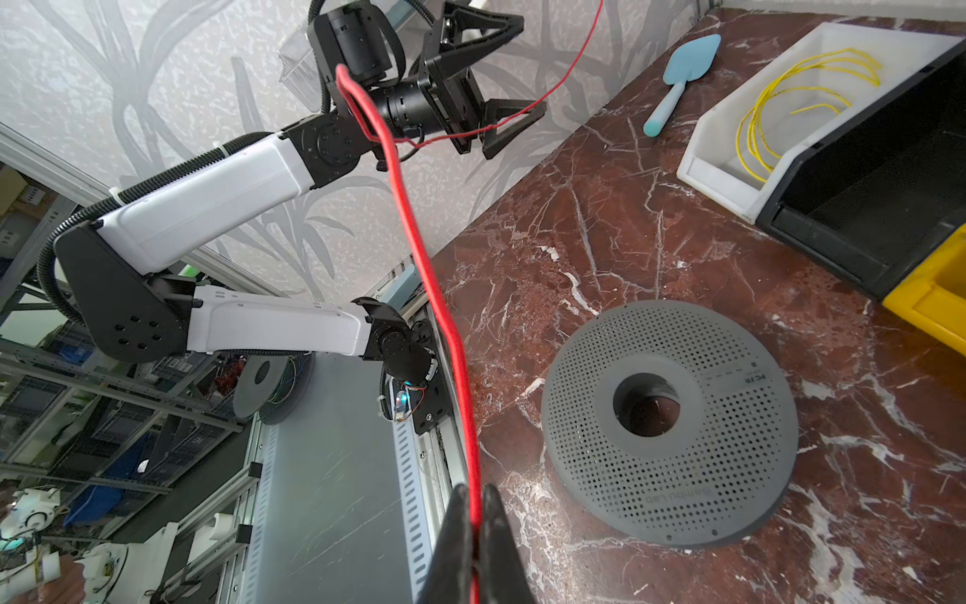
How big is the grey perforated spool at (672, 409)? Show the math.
Real size ~ 19.2 cm
Opposite edges: (640, 538), (699, 306)
Apparent size = sqrt((699 - 640)**2 + (538 - 306)**2) = 239 px
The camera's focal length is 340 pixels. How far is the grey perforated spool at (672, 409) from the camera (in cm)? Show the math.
Distance = focal length * real size / apparent size = 340 * 19.2 / 239 = 27.3 cm
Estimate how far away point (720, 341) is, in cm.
29.4
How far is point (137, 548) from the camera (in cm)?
73.7
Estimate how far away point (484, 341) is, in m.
0.546
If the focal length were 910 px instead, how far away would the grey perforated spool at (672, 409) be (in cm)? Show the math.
Distance = focal length * real size / apparent size = 910 * 19.2 / 239 = 73.1 cm
